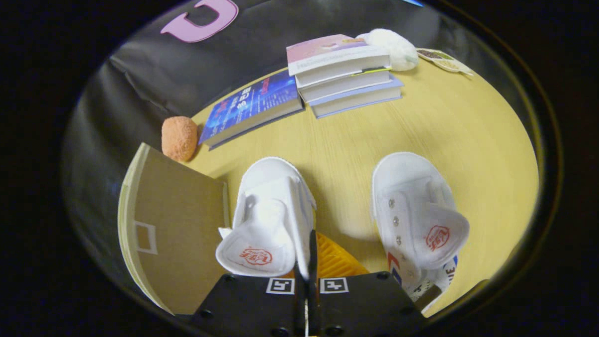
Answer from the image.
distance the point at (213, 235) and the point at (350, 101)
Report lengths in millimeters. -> About 326 mm
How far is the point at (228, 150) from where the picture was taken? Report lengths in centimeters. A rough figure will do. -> About 33 cm
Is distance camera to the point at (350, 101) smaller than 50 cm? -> Yes
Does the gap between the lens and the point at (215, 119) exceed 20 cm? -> Yes
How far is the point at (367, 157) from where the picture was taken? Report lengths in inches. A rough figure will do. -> About 8 in
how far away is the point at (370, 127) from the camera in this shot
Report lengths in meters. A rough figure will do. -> About 0.22 m
